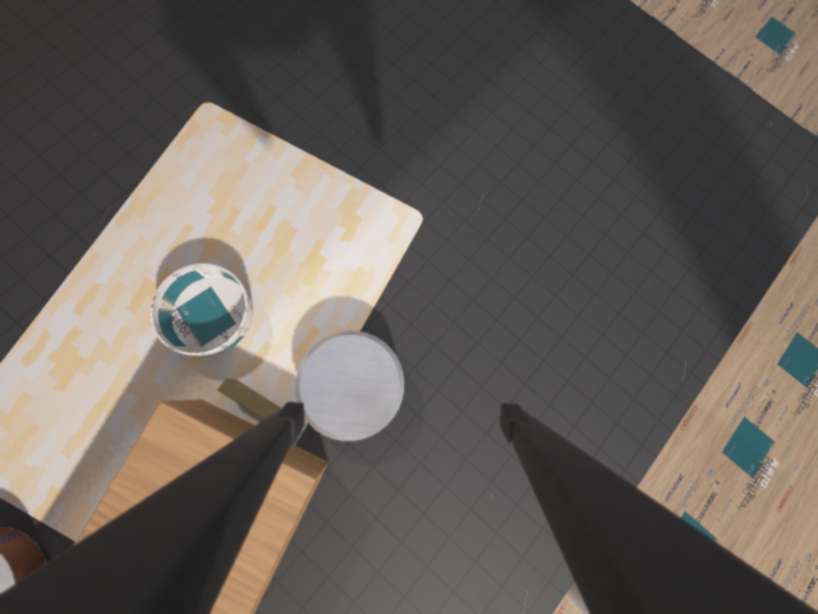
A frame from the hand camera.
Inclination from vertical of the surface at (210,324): 90 degrees
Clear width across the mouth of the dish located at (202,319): 7.3 cm
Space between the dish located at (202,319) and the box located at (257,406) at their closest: 2.3 cm
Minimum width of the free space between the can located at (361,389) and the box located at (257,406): 1.7 cm
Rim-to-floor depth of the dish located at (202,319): 2.5 cm
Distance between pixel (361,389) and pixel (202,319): 15.5 cm
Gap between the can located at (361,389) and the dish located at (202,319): 5.7 cm
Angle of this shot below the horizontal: 78 degrees
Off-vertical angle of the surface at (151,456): 90 degrees
